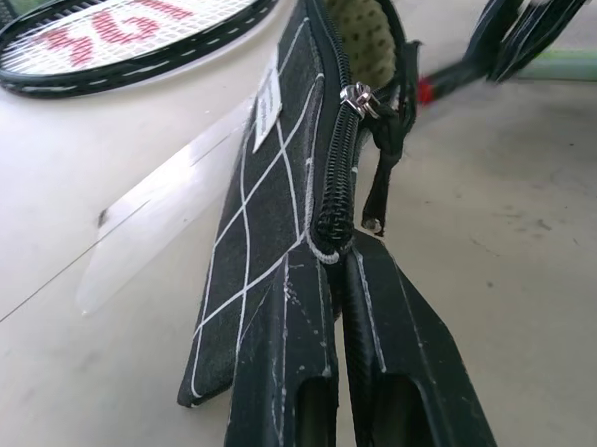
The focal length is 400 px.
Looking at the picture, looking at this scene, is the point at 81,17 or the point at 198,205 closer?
the point at 198,205

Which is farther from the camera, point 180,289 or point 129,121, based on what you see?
point 129,121

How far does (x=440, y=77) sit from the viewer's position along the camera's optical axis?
0.264 meters

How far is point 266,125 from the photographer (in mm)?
168

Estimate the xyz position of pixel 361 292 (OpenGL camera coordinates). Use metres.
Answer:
(0.011, -0.012, -0.070)

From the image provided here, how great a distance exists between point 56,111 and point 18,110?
4.1 cm

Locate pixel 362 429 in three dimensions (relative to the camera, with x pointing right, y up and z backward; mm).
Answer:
(11, -34, -64)

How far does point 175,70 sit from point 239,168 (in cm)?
20.0

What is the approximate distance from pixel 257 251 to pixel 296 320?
7.7 cm

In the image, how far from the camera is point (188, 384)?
156 mm

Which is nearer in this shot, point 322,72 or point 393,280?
point 393,280

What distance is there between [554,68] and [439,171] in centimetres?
13.3

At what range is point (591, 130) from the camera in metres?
0.242

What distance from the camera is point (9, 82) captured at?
0.361 m

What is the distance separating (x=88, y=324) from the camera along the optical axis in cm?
18.7

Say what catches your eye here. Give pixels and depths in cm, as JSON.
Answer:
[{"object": "zipper", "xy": [336, 178], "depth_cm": 8.7}]

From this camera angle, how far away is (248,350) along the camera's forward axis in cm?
6.3

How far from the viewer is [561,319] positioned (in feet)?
0.535
